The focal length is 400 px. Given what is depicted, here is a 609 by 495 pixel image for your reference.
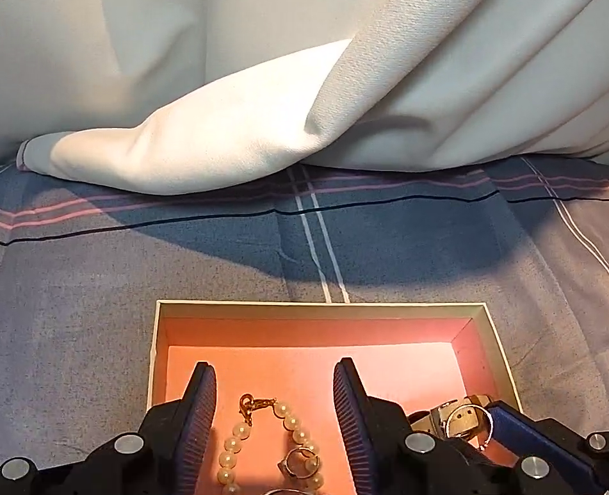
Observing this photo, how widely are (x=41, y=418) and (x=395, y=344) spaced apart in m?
0.230

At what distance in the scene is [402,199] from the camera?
0.339m

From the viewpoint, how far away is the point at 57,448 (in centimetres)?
16.8

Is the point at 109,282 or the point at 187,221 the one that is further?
the point at 187,221

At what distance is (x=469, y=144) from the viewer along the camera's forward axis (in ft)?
0.895

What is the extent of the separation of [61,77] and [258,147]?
0.190m

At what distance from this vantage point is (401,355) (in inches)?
9.77

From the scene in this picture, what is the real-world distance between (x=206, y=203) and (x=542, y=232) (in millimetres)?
325

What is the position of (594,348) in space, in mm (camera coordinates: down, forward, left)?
(82, 264, -253)

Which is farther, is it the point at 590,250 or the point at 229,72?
the point at 590,250

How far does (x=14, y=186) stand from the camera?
0.295 metres

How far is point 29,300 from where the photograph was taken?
229mm

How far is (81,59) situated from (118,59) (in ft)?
0.103

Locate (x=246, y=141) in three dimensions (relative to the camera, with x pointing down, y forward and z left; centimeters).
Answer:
(-5.5, 19.7, 3.0)

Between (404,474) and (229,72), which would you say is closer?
(404,474)

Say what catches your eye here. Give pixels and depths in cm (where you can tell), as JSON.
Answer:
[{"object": "watch", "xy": [458, 407], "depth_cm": 17.1}, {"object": "pearl bracelet", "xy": [227, 463]}]

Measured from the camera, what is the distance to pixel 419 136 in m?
0.256

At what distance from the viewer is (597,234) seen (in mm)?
364
